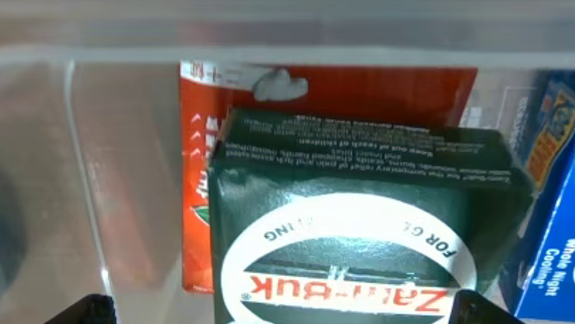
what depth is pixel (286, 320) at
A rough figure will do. About 11 centimeters
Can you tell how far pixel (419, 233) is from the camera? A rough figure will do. About 10 centimeters
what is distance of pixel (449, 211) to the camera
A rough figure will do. About 10 centimeters
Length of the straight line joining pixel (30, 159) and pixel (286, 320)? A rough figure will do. About 12 centimeters
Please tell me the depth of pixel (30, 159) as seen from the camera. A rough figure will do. About 17 centimeters
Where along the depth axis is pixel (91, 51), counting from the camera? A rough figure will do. About 15 centimeters
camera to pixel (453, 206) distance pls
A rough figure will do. About 10 centimeters
